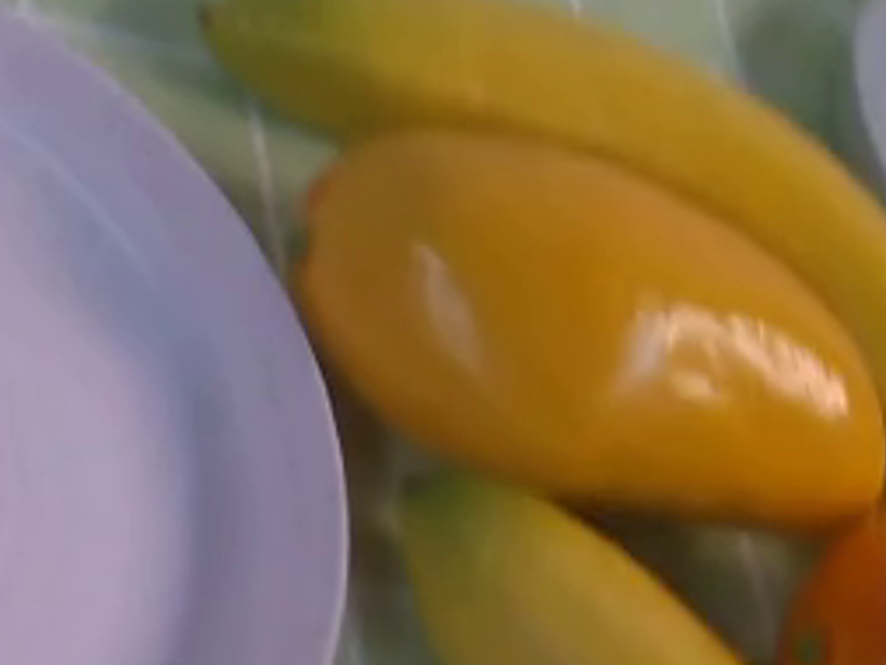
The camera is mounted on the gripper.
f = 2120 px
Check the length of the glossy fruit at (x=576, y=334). 10.9 cm
